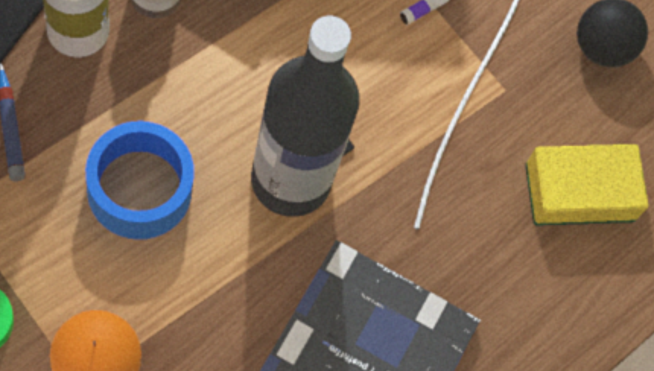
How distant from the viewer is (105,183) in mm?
1368

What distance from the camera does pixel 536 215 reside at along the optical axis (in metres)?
1.39

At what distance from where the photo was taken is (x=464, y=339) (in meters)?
1.34

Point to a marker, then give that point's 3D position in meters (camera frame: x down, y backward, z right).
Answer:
[9, 128], at (-0.052, -1.361, -0.292)

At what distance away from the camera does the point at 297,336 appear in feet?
4.33

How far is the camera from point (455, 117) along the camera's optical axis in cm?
142.9
